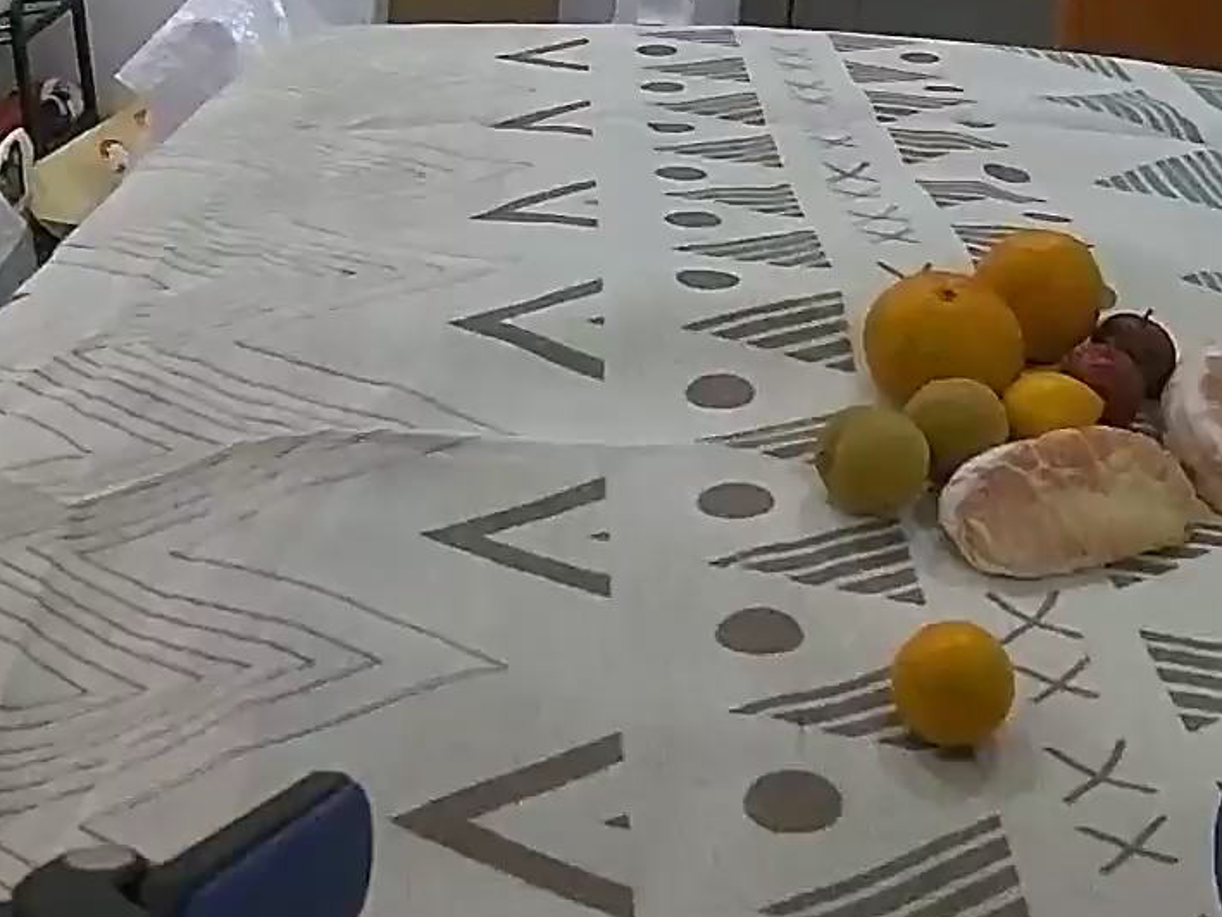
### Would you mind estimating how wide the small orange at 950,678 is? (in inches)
Somewhere near 1.0 in.

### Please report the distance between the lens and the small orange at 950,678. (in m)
Maybe 0.247 m.

